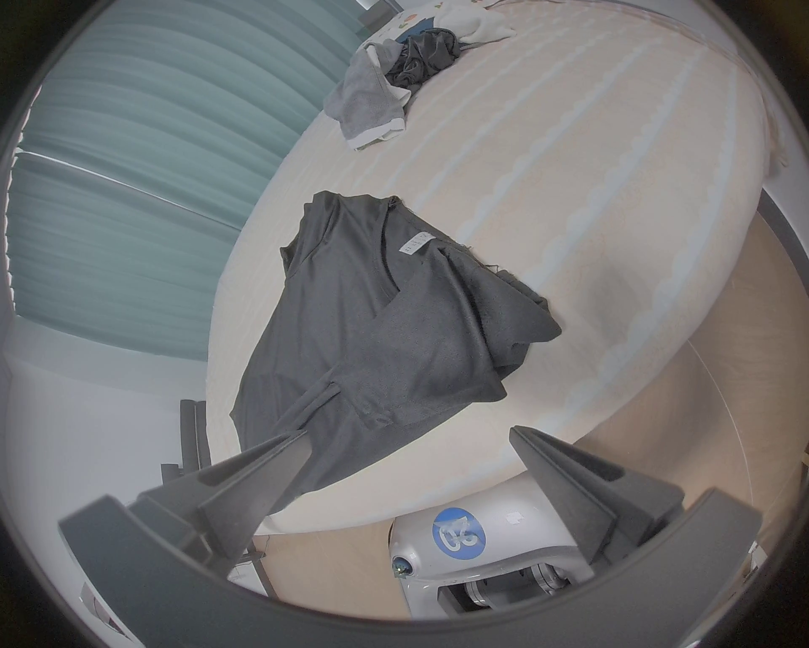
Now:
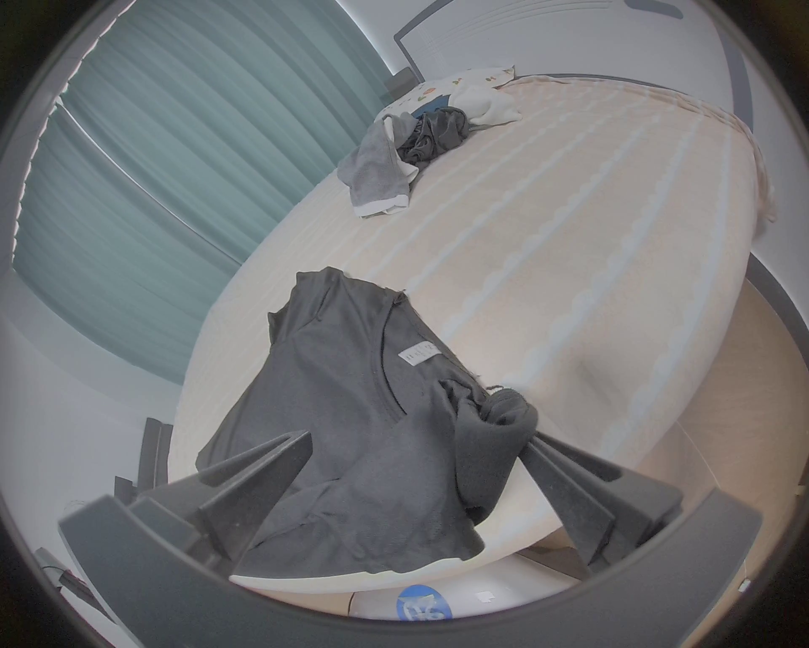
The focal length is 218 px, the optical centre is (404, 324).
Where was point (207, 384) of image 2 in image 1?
[231, 347]
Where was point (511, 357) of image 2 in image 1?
[530, 253]
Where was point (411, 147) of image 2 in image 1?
[400, 71]
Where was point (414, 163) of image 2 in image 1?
[406, 86]
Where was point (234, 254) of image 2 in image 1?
[236, 223]
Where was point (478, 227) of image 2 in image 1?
[482, 136]
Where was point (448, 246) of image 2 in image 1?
[453, 158]
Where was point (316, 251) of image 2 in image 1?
[315, 193]
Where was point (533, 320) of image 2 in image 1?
[548, 216]
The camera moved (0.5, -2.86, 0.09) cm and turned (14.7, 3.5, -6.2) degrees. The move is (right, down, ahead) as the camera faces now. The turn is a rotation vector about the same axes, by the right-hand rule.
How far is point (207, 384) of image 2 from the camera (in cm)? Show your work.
Match in image 1: (231, 347)
Lens distortion: too large to triangulate
Depth ≈ 51.9 cm
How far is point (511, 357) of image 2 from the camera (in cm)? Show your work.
Match in image 1: (530, 253)
Lens distortion: too large to triangulate
Depth ≈ 15.5 cm
